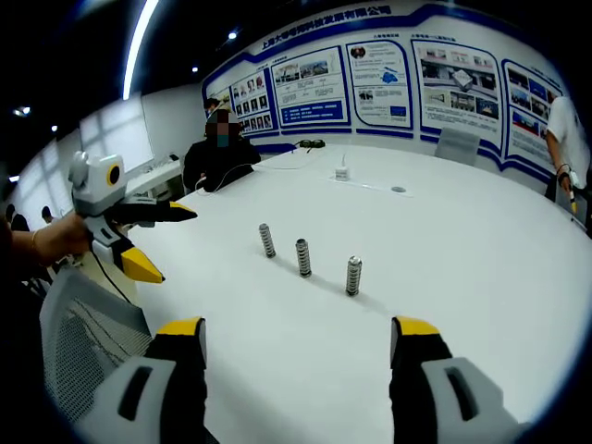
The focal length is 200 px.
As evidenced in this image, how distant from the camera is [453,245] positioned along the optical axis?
26.4cm

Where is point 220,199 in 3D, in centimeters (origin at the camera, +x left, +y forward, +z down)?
(25.1, 57.9, -9.3)

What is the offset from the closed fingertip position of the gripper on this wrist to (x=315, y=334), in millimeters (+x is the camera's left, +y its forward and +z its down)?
(-14, 66, 55)

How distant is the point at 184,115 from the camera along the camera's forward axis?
346.5 centimetres

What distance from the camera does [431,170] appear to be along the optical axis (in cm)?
60.0

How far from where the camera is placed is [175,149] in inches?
142.20

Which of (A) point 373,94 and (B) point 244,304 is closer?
(B) point 244,304

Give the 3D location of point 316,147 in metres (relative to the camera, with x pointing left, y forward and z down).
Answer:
(-0.103, 1.082, -0.481)

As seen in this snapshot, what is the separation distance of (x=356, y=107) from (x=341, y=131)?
397 mm

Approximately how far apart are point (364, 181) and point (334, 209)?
0.196 metres

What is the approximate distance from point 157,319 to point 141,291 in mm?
99

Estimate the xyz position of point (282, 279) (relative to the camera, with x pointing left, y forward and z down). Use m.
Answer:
(0.024, 0.269, 0.073)

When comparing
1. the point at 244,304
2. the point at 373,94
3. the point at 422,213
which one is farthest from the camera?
the point at 373,94

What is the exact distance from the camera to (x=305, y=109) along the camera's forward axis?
7.696 ft

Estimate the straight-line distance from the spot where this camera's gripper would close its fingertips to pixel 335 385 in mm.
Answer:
92

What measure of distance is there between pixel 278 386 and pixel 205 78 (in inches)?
208.00

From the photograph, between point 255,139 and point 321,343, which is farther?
point 255,139

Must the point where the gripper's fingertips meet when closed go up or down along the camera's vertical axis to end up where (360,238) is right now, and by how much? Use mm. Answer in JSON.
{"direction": "up", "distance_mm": 45}

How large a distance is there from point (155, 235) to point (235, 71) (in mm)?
3744

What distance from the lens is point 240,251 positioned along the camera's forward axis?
0.338m

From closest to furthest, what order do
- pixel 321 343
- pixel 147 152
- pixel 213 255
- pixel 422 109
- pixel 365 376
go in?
pixel 365 376 < pixel 321 343 < pixel 213 255 < pixel 422 109 < pixel 147 152

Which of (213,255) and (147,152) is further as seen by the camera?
(147,152)

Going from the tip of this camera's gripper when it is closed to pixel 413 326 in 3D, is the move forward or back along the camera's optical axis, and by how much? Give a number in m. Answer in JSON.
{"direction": "back", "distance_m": 0.042}

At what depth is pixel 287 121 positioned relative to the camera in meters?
2.660

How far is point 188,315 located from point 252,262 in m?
0.137

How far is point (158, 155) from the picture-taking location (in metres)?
3.343

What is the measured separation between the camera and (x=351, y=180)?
55.9cm
